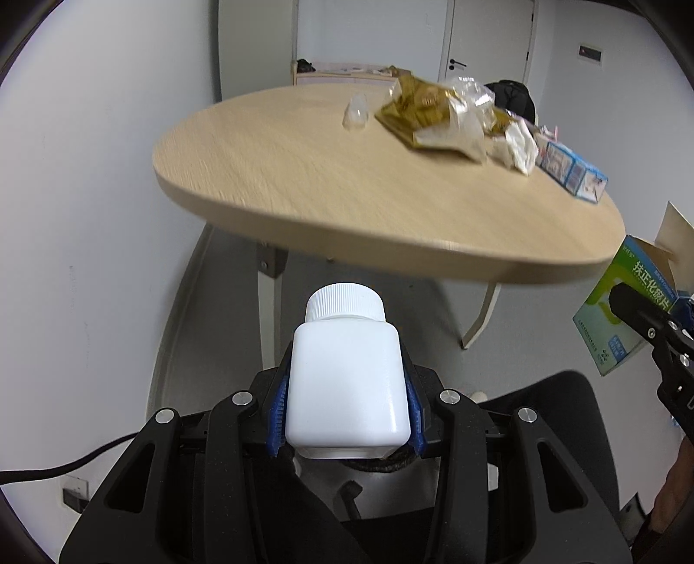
For the spot at x=154, y=335 and the round wooden table at x=304, y=182, which is farther from the camera? Answer: the spot at x=154, y=335
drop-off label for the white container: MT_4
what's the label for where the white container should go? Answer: the white container should go to MT_4.
Tell me if the white plastic bottle at x=347, y=378 is beyond 50 mm from the camera. Write 1 for yes and 0 for no. Answer: 1
Tell me the distance from the viewpoint to the spot at x=317, y=79. Answer: 1359 mm
Measure the white plastic bottle at x=347, y=378 to the round wooden table at x=304, y=182, straight line. Answer: 127 mm
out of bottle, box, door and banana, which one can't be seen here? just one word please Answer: banana
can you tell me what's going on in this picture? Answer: a black gripper is holding a plain white bottle with a ribbed cap in a room with pale walls. behind it is a round table with crumpled packaging and a small blue and white box on it. on the right, another black gripper arm is by an open green box.
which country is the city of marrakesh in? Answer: morocco
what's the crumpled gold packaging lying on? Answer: it's on a round table with a light wood-look top.
